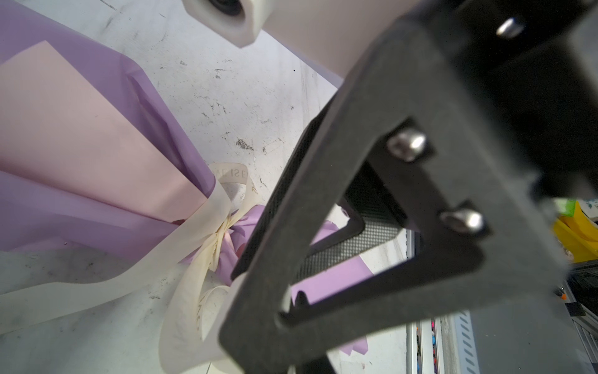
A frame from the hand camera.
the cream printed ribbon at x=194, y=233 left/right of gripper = left
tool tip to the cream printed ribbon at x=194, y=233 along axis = 3.0 in
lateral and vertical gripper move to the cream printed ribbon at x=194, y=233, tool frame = left: 3.1 in; down: 0.9 in
